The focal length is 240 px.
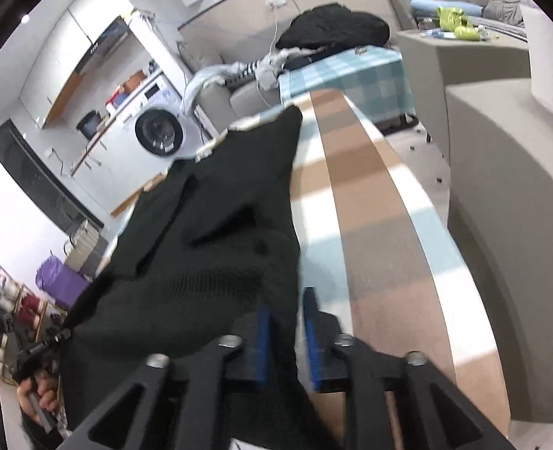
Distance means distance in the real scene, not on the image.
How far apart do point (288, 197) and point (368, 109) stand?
0.936 meters

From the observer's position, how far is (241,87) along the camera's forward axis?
1642mm

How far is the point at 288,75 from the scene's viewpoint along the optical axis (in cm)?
129.2

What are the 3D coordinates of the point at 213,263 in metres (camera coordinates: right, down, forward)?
(-0.069, 0.041, 0.253)

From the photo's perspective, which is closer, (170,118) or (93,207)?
(170,118)

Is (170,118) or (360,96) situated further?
(170,118)

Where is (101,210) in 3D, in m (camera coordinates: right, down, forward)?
(-2.466, -0.245, 2.675)

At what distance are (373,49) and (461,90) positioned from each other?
1.296 meters

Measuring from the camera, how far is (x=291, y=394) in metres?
0.138

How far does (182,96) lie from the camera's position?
1757mm

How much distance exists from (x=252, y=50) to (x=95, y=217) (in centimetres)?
285.9

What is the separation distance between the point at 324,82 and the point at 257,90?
0.787 m

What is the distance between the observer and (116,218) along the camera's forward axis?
273.0 centimetres

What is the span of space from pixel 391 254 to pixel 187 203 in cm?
34.4

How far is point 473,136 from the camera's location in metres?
0.186

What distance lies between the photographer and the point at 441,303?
5.33 inches

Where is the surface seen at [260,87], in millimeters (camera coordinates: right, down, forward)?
(-116, -988, 1496)

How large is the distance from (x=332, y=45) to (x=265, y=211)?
64.32 inches

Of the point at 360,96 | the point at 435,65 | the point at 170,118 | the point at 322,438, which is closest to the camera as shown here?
the point at 322,438

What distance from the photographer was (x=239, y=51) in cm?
189.9

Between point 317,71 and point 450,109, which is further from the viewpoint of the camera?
point 317,71

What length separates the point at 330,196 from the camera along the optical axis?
0.864ft

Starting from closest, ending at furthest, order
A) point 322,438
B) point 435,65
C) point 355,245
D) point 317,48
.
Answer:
point 322,438
point 355,245
point 435,65
point 317,48
